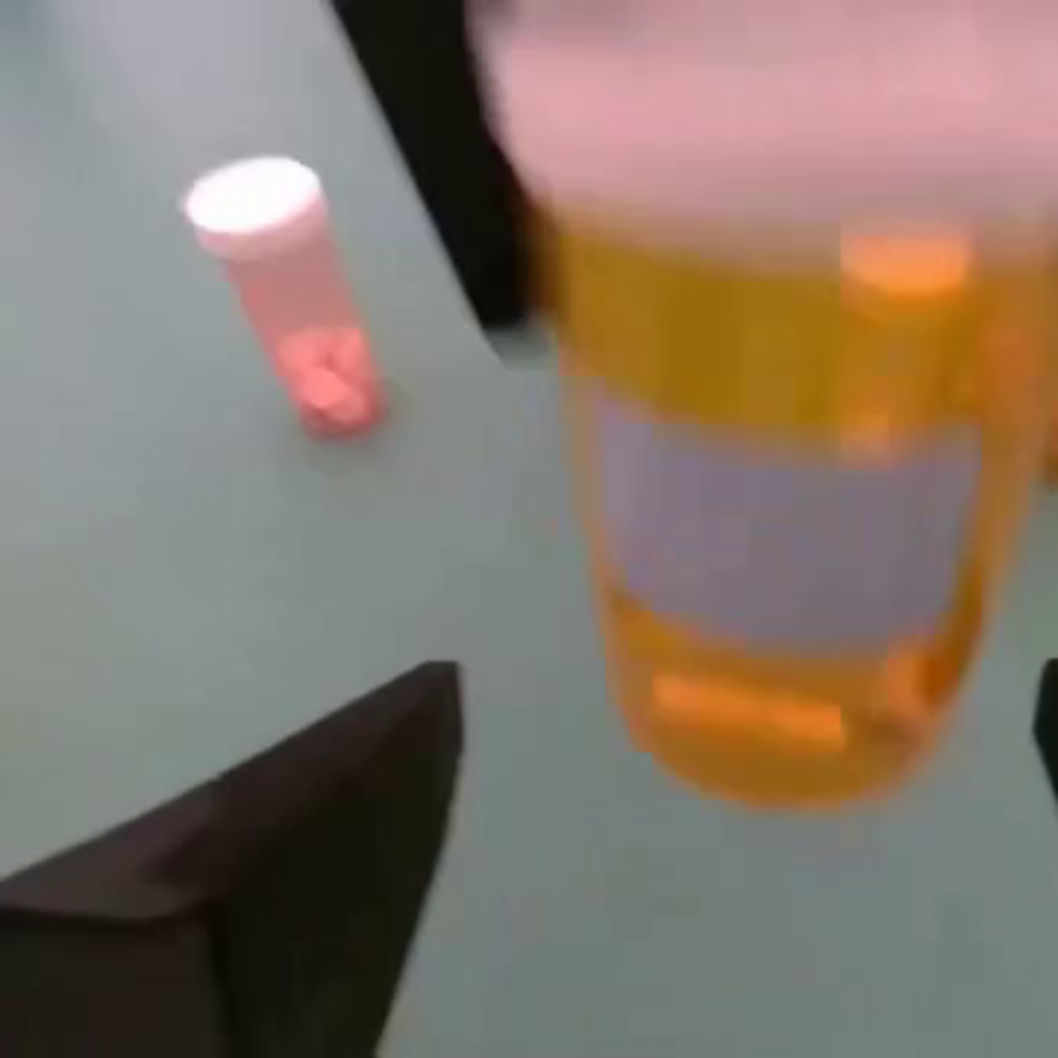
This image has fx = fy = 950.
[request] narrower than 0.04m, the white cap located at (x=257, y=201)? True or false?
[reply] true
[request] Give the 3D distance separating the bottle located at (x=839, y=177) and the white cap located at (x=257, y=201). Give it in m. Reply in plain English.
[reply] Taking depth into account, the bottle located at (x=839, y=177) and the white cap located at (x=257, y=201) are 0.166m apart.
